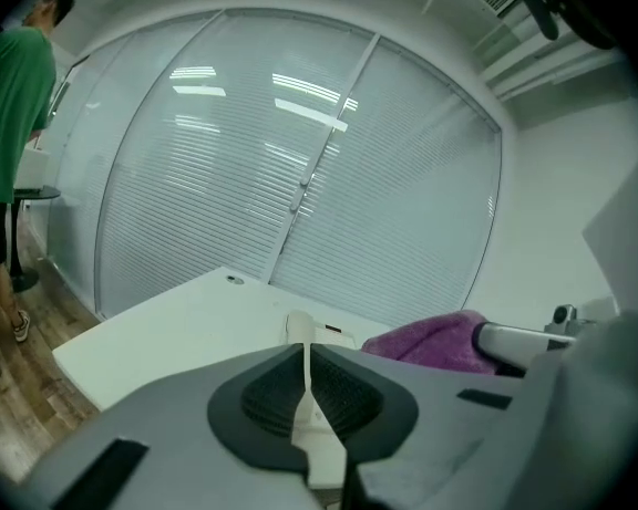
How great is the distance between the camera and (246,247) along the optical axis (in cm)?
65.2

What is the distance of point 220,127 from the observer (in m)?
0.579

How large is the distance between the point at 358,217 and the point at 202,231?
0.672 m

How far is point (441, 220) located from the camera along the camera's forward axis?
2.462ft

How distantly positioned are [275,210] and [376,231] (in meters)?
0.436

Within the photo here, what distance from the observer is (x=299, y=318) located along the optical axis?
30.9 cm

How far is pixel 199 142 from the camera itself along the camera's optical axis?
1.885 ft

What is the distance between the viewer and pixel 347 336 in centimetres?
34.7

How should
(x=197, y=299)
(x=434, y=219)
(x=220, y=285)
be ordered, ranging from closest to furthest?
(x=197, y=299) → (x=220, y=285) → (x=434, y=219)

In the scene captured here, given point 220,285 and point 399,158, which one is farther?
point 399,158

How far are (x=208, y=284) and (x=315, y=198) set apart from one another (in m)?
0.505

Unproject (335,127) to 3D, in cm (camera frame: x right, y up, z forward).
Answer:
(7.5, 55.9, 64.0)

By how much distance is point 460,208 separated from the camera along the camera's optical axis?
757mm

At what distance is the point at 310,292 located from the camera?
0.717 metres

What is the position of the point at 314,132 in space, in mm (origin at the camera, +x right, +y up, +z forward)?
(-16, 523, 627)

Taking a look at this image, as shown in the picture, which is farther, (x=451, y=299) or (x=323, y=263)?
(x=451, y=299)

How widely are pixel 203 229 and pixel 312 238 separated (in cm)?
47.4

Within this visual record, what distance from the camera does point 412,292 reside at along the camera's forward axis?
0.776 m

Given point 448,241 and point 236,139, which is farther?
point 448,241

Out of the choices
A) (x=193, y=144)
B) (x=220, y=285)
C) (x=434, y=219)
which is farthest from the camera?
(x=434, y=219)

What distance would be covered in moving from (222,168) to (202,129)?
0.808 feet

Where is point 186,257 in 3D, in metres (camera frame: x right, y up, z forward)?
(-0.589, -0.005, 0.627)

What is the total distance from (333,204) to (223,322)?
1.903ft
